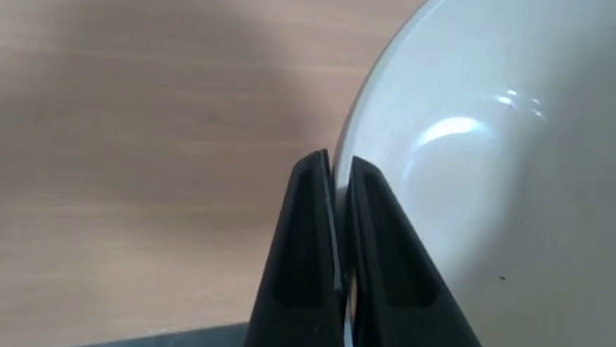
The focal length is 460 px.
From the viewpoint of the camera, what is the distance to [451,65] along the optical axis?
14.7 centimetres

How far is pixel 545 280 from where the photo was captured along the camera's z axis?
164mm

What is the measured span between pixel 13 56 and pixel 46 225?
9.3 centimetres

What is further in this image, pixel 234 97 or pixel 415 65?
pixel 234 97

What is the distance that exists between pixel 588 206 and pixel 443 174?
55 mm

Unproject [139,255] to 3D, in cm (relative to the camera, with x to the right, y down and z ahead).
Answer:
(-8.1, 3.9, 21.6)

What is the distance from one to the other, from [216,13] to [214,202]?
127mm

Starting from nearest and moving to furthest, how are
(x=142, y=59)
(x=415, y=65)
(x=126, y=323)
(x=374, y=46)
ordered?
(x=415, y=65) < (x=126, y=323) < (x=142, y=59) < (x=374, y=46)

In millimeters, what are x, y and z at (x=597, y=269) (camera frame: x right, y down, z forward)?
(103, 34, 161)

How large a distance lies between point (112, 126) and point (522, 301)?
20.6cm

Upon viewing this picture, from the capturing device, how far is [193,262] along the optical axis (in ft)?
0.735

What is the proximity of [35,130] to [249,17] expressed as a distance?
147 millimetres

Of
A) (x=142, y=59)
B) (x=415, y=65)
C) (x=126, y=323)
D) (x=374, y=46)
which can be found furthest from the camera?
(x=374, y=46)

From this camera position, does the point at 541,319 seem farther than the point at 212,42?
No

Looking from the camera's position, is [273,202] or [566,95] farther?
[273,202]

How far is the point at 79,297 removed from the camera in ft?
0.653

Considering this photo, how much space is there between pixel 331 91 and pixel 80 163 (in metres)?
0.156

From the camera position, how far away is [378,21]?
343 mm

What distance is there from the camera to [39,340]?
0.614 ft

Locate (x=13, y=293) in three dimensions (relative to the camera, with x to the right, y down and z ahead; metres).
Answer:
(-0.127, 0.051, 0.191)

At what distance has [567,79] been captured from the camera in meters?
0.157

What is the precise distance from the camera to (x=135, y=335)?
0.202 meters

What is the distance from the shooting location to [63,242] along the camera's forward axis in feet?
0.676
